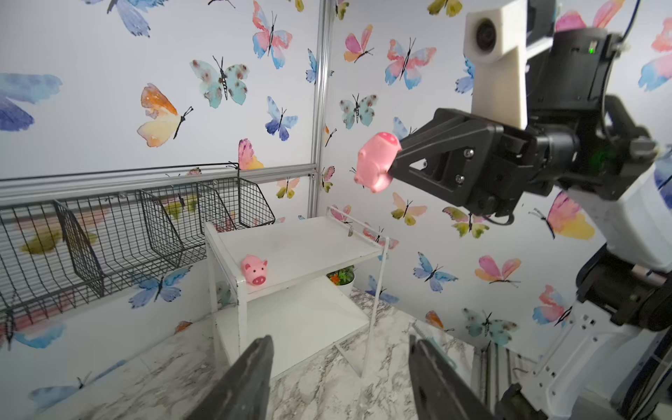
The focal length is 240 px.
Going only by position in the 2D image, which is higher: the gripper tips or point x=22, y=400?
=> In the 2D image, the gripper tips appear higher than point x=22, y=400.
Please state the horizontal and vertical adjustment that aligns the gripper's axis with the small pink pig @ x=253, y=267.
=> It's 11.7 cm left and 11.8 cm down in the gripper's frame.
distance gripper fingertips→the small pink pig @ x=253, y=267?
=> 25.5 cm away.
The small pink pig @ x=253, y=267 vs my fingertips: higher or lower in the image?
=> The small pink pig @ x=253, y=267 is higher in the image.
